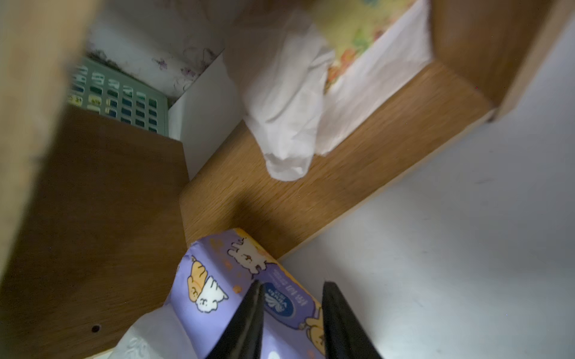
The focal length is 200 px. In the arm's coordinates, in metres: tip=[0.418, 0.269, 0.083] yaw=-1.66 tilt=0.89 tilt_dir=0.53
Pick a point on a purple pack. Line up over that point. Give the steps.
Purple pack: at (226, 259)
Going straight down, the gripper lands at: (345, 269)
Offset right in the picture ≈ -0.060 m
Offset up in the picture ≈ 0.008 m
Picture right, in the arm's axes = (cos(yaw), sin(yaw)) = (cos(-1.66), sin(-1.66)) = (-0.089, -0.996)
Picture up, in the arm's axes = (-sin(yaw), cos(yaw)) = (0.996, -0.089)
Move = offset right * picture right + offset up * picture up = -0.060 * (-0.089, -0.996) + 0.008 * (0.996, -0.089) = (0.013, 0.059) m
New position = tip + move = (0.418, 0.269) + (0.013, 0.059) = (0.431, 0.328) m
Distance to move = sqrt(0.013^2 + 0.059^2) = 0.060 m
Lined up before the move (within 0.02 m)? 0.060 >= 0.02, so no
